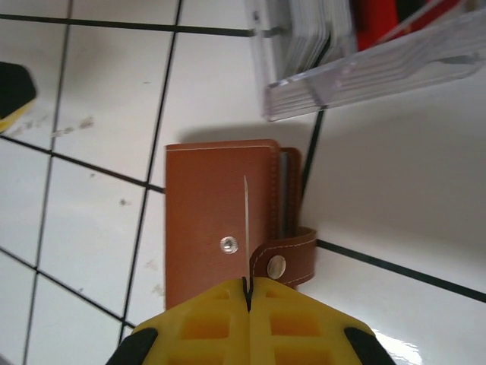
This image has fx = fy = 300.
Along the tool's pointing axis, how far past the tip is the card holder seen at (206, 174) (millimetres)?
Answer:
73 millimetres
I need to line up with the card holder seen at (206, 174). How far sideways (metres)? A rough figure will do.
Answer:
left: 0.02 metres
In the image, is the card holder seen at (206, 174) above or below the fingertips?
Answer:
above
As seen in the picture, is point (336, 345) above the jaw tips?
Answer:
no
